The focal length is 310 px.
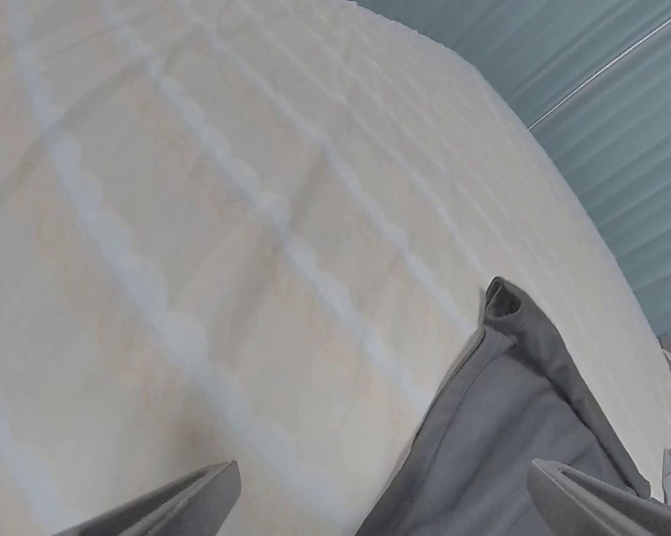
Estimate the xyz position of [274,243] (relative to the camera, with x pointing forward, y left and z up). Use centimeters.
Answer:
(16.5, 3.2, 1.3)

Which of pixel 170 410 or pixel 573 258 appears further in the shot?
pixel 573 258

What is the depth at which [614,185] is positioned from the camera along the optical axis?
109.5 cm

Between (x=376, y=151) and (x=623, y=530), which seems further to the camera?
(x=376, y=151)

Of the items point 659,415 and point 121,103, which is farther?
point 659,415

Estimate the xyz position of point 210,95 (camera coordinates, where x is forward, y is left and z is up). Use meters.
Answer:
(0.196, 0.084, 0.115)

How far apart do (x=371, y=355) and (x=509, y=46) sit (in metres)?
1.668

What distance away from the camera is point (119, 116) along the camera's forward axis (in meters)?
0.152

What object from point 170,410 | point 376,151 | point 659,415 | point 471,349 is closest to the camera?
point 170,410

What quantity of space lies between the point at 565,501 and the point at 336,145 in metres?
0.248

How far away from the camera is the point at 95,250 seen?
11.8cm

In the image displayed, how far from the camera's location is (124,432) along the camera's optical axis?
0.093 meters

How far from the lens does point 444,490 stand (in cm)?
13.3

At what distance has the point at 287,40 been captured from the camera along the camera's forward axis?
29.6 cm

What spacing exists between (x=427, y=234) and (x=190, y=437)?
212 mm

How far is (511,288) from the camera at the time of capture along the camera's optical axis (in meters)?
0.235

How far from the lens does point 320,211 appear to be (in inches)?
7.66

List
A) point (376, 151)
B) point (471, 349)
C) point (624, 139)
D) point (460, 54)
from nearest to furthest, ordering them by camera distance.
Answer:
point (471, 349), point (376, 151), point (624, 139), point (460, 54)

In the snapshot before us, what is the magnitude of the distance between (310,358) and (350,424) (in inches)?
1.46

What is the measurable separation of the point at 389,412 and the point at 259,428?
0.069 metres

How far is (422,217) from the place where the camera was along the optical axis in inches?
9.98

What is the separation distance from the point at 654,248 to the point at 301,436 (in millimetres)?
1772

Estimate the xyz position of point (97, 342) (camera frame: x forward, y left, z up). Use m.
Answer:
(0.103, 0.091, -0.025)
